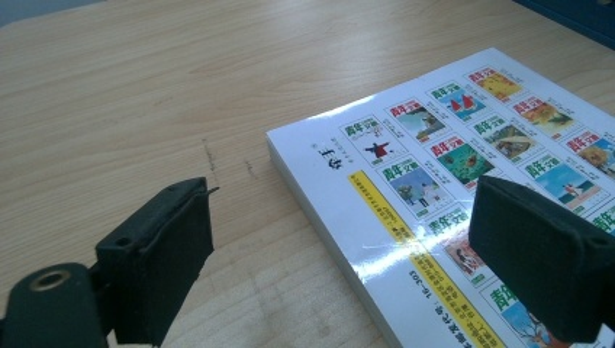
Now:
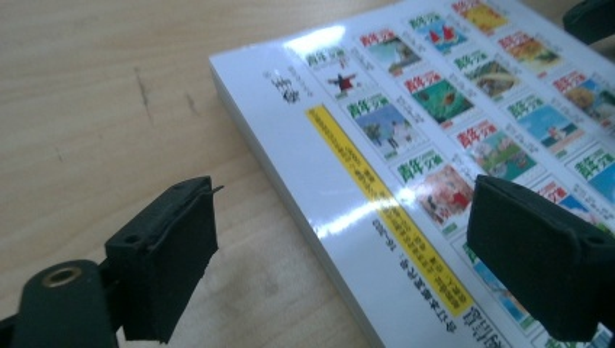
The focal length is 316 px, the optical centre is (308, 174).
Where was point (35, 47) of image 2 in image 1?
[126, 124]
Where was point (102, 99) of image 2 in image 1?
[178, 166]
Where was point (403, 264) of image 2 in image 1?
[438, 310]
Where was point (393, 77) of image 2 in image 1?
[421, 143]
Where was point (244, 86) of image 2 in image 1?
[296, 155]
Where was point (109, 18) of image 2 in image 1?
[181, 97]
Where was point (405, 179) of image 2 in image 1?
[436, 234]
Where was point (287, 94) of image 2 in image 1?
[332, 162]
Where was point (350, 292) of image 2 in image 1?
[393, 334]
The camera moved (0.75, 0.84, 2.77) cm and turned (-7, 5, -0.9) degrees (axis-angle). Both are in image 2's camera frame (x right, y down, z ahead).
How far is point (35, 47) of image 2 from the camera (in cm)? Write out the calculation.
Same point in image 1: (126, 124)
Lens distortion: small
Without the rotation = (126, 124) rotated by (7, -5, 0.9) degrees = (82, 76)
Shift in x = 82 - 35 = 47 px
Pixels from centre = 82 - 308 = -226 px
Depth = (focal length × move right - pixels from centre × move ahead) / shift = (316 × 0.75 - (-226) × 2.77) / 47 = (237 - (-626.02)) / 47 = 863.02 / 47 = 18.4 cm
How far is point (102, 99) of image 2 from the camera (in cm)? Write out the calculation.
Same point in image 1: (178, 166)
Lens distortion: small
Without the rotation = (178, 166) rotated by (7, -5, 0.9) degrees = (143, 123)
Shift in x = 143 - 102 = 41 px
Pixels from centre = 143 - 308 = -165 px
Depth = (focal length × move right - pixels from centre × move ahead) / shift = (316 × 0.75 - (-165) × 2.77) / 41 = (237 - (-457.05)) / 41 = 694.05 / 41 = 16.9 cm
